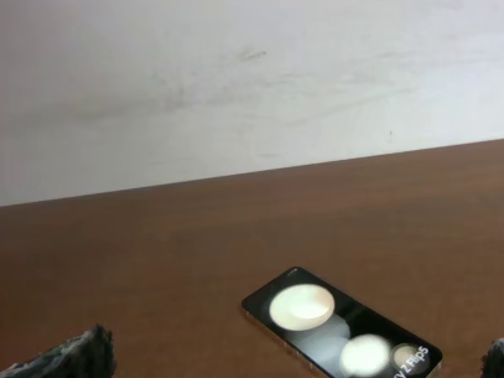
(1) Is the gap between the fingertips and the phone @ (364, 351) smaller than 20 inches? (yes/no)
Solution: yes
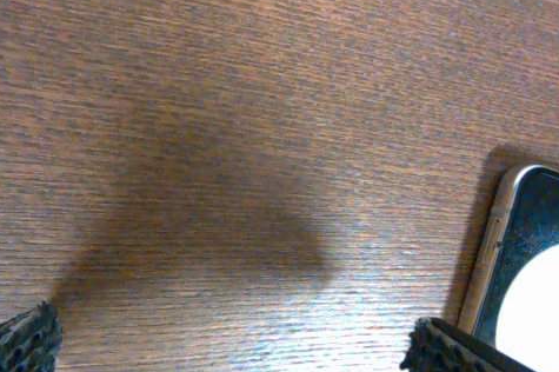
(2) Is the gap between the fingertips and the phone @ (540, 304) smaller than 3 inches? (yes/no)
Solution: no
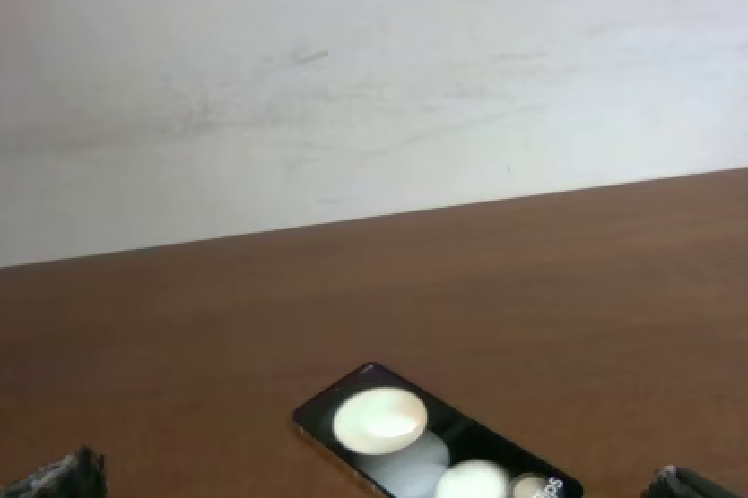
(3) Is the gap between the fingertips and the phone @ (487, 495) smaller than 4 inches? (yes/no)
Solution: no
